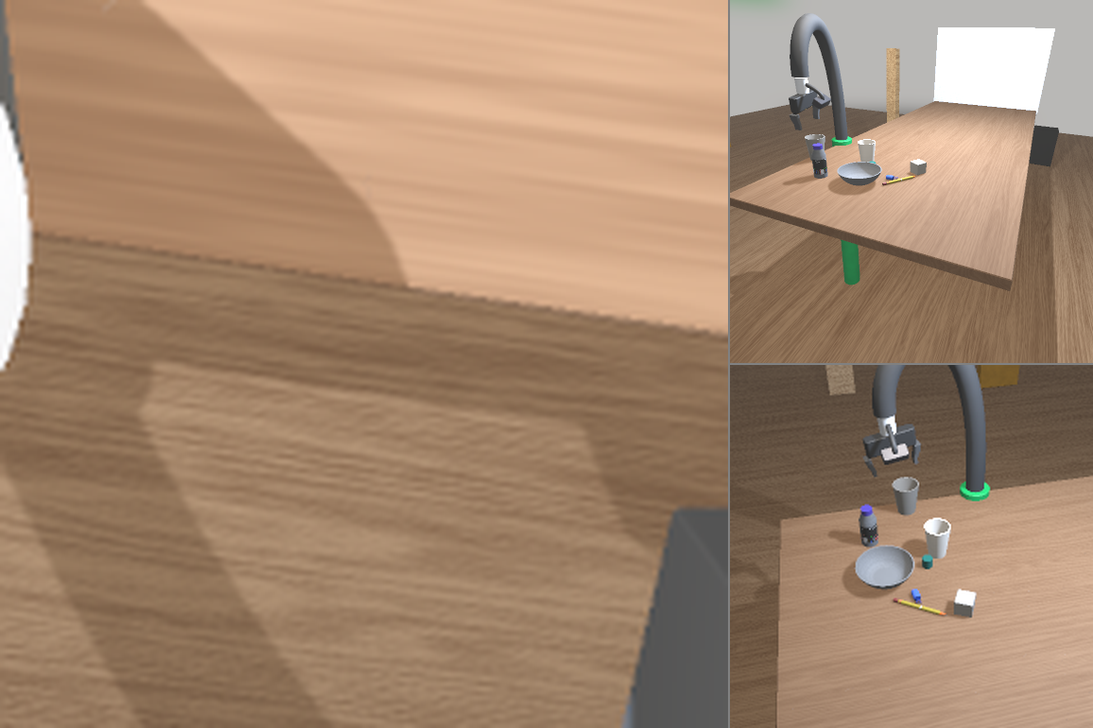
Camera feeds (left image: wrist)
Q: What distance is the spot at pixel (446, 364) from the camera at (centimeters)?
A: 124.0 centimeters
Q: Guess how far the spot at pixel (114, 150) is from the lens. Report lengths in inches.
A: 9.3 inches
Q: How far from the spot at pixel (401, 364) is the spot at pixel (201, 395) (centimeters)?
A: 15.2 centimeters
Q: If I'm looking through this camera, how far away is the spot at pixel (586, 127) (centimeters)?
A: 24.4 centimeters
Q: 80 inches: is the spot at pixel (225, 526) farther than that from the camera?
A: No
